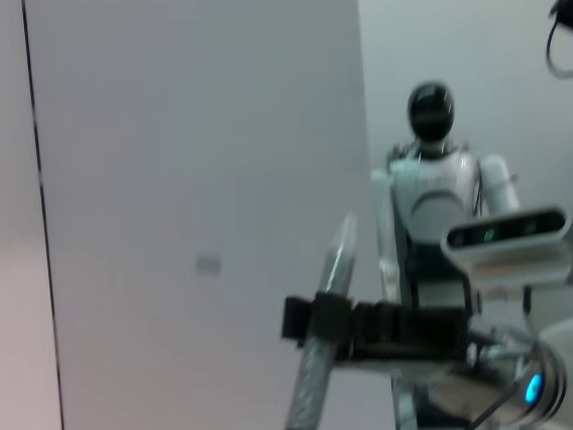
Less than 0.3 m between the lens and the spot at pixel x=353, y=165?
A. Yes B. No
B. No
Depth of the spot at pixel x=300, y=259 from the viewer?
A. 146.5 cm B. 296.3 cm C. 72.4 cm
C. 72.4 cm
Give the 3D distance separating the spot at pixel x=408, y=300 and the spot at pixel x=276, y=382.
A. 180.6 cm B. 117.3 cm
A. 180.6 cm
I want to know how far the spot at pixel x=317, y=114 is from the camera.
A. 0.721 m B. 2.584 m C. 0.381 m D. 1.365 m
A. 0.721 m
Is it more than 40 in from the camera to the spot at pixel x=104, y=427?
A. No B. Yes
A. No
